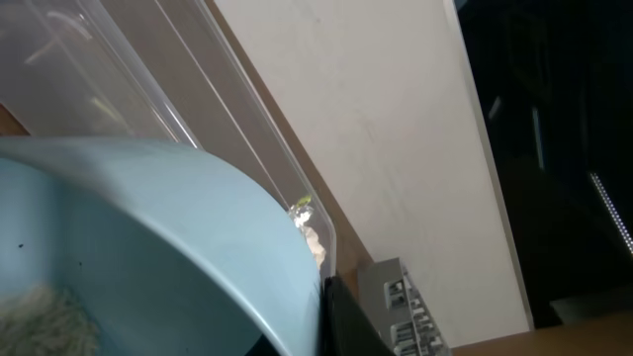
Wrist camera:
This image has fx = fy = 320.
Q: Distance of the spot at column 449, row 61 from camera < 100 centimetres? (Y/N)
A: Y
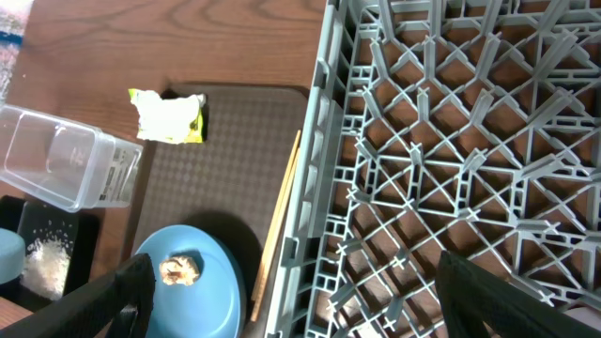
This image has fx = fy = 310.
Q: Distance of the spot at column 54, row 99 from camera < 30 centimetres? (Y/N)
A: N
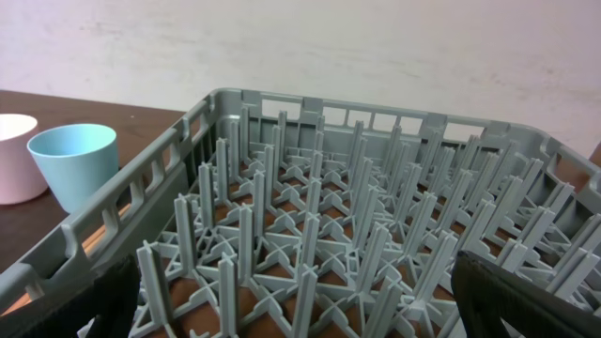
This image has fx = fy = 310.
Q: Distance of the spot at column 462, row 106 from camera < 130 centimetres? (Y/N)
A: Y
